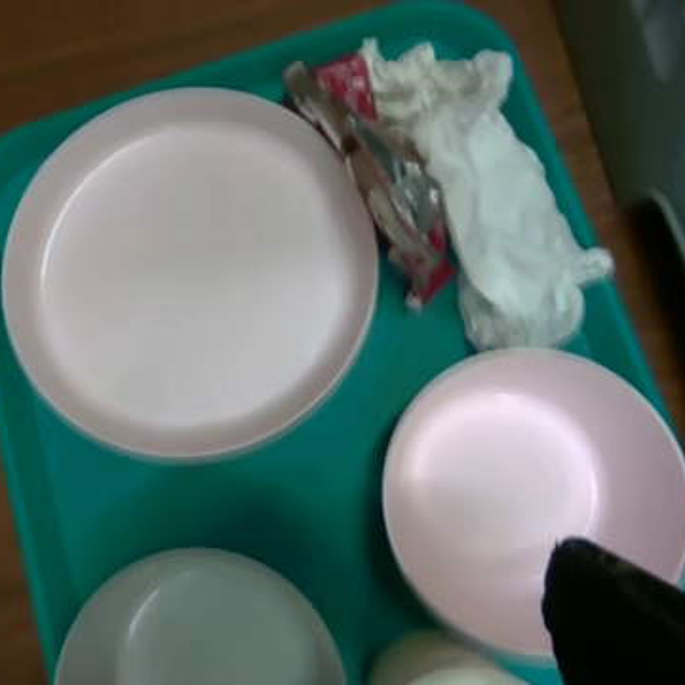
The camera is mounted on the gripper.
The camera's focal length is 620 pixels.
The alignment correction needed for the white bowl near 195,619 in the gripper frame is 0.027 m to the left and 0.171 m down.
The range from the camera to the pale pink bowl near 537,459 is 0.287 m.
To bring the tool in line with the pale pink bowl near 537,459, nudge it right.
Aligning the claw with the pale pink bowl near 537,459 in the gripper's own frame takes 0.133 m to the right and 0.102 m down.
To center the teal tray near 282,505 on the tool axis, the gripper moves 0.015 m to the right and 0.128 m down.
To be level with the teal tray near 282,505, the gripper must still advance 0.162 m.
